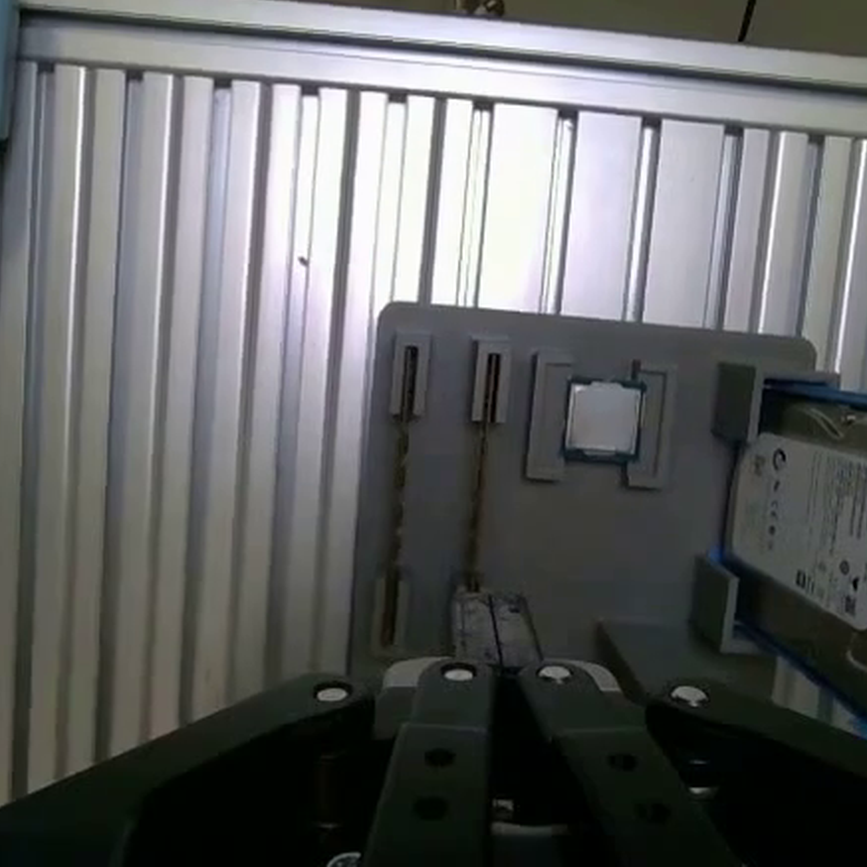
1. i wonder if the square silver processor chip located at [602, 421] is wider than 7.8 cm
Answer yes or no.
no
2. If I'm looking through this camera, how far away is the ram located at [479, 498]? A rough figure will do.
Looks like 36 cm.
3. From where the camera stands, is the hard drive located at [842, 520] or the grey tray located at [584, 550] closer?
Closer: the hard drive
